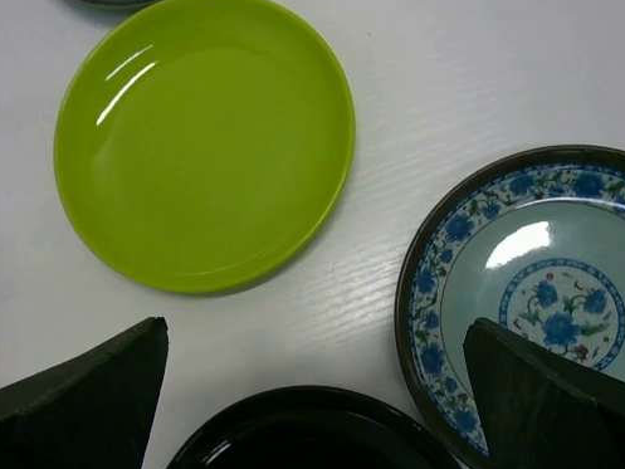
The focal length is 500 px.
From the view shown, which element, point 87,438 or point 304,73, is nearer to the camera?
point 87,438

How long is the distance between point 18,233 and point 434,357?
22.2cm

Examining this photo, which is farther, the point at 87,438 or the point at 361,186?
the point at 361,186

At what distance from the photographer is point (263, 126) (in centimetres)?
25.0

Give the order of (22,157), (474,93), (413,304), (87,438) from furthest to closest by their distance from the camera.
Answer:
(22,157), (474,93), (413,304), (87,438)

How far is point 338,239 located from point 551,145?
0.354 feet

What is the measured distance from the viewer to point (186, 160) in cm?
25.2

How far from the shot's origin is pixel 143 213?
0.248 m

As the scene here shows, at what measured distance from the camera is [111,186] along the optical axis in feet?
0.828

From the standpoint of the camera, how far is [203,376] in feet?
0.767

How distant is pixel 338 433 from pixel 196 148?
153 mm

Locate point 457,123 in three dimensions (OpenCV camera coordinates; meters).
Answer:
(0.069, -0.053, 0.237)

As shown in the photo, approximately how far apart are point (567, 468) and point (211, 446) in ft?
0.532

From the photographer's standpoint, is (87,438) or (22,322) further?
(22,322)

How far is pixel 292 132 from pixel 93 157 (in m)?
0.103

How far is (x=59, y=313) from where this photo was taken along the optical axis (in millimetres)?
251

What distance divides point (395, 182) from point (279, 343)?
9.4cm

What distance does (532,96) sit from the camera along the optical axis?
233 millimetres

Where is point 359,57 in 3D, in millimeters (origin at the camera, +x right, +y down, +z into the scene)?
(23, -89, 251)

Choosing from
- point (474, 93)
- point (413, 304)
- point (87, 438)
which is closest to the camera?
point (87, 438)

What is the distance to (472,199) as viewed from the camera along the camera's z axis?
0.219m

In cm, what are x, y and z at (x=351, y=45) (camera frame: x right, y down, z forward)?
(2.0, -9.5, 25.3)

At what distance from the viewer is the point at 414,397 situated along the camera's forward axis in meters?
0.204
